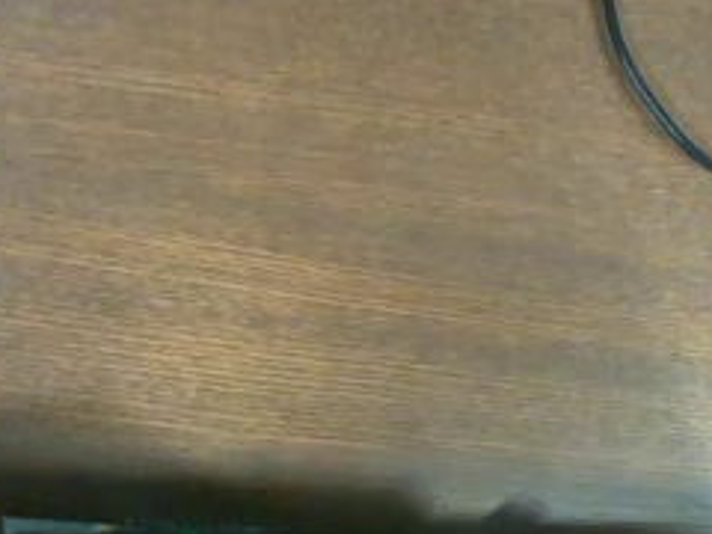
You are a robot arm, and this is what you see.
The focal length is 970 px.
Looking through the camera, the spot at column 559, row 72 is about 373mm away.
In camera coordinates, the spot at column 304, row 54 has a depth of 361mm.
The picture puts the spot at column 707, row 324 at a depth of 373mm.
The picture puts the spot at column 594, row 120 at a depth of 373mm.
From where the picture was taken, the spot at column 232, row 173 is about 355mm away.
